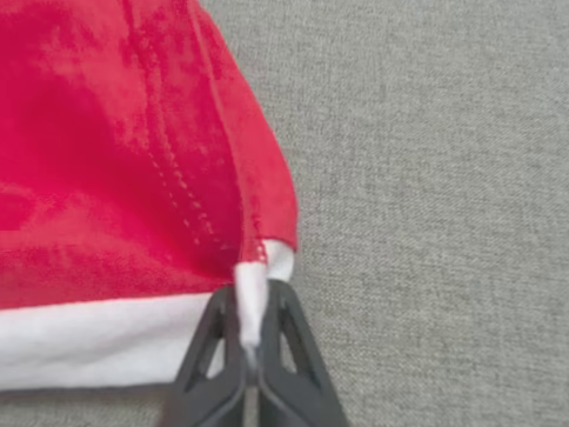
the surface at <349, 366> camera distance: 12.9 cm.
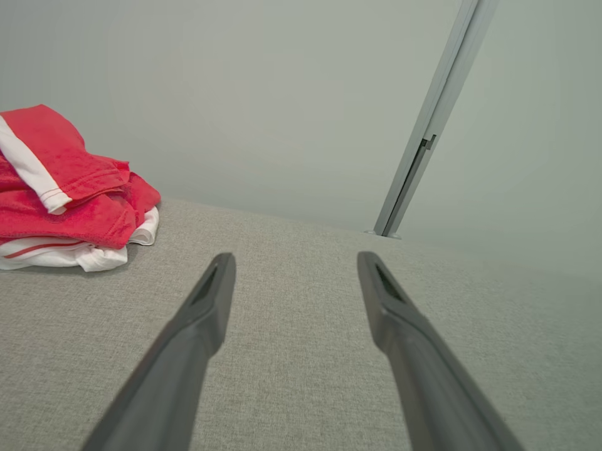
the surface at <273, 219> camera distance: 45.2 cm.
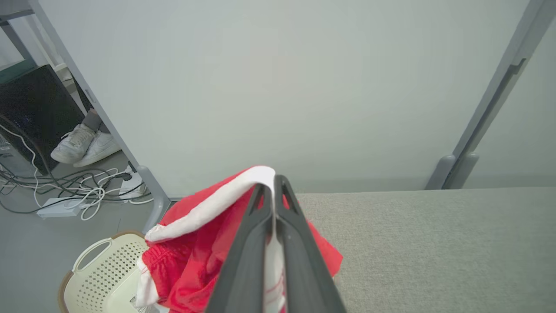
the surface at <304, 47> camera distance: 43.3 cm.
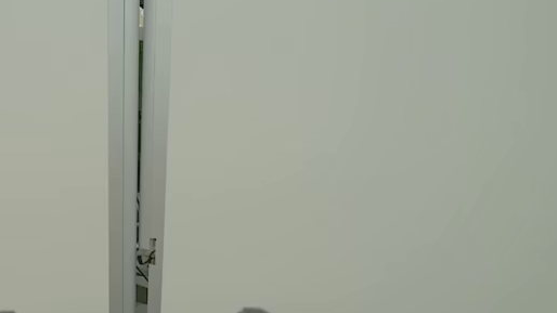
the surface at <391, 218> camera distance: 69.0 cm.
